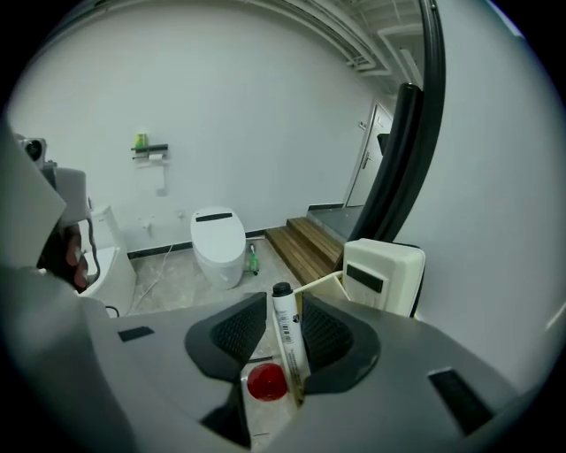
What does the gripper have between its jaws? A white marker-like tube with a black cap
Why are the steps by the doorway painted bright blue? They aren't blue; they're brown.
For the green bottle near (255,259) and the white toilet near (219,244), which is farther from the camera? The green bottle.
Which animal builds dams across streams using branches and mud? The beaver
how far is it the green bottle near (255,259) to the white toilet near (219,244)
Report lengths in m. About 0.51 m.
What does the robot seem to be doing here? It seems to be picking up or putting down a small tube-shaped item at a light-coloured container.
